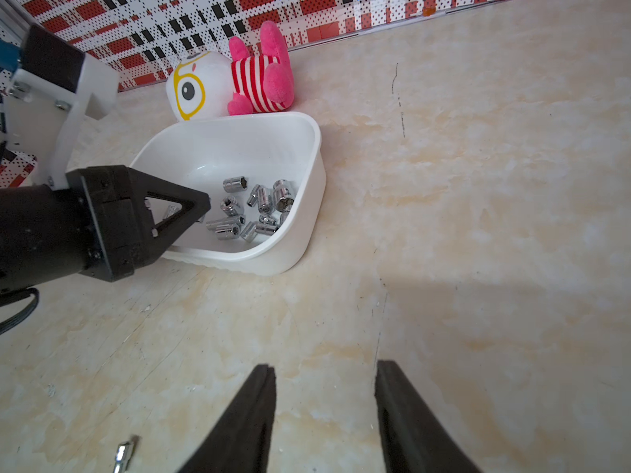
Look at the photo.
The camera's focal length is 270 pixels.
Operator: After a horizontal flip of this frame, like a selfie preview, where would the plush doll at <215, 86> appear: left or right?
Robot: Right
Operator: Sideways bump of the plush doll at <215, 86> with the gripper: trailing edge is right or left, camera view?
Robot: Right
Operator: If the image is revealed gradually from the bottom up, which of the plush doll at <215, 86> or the small metal socket at <234, 184> appears last?
Robot: The plush doll
Operator: A graduated filter darkens the photo progressively toward its top edge. Which of the small metal socket at <234, 184> or the plush doll at <215, 86> gets darkened more?
Robot: The plush doll
Operator: To nudge the small metal socket at <234, 184> with the gripper, which way should the gripper head, right or left, from the camera's view?
Robot: Left
